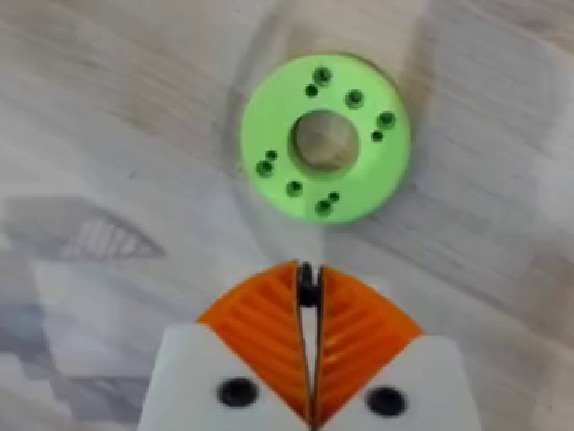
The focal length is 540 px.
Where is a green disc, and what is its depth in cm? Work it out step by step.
Pixel: (329, 82)
Edge pixels: (241, 139), (409, 139)
Apparent size = 409 − 241 = 168 px
Actual size ≈ 8.7 cm
Depth = focal length × actual size ÷ apparent size = 540 × 8.7 ÷ 168 = 28.0 cm
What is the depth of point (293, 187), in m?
0.302
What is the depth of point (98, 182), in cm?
33.3
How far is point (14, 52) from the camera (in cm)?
30.5
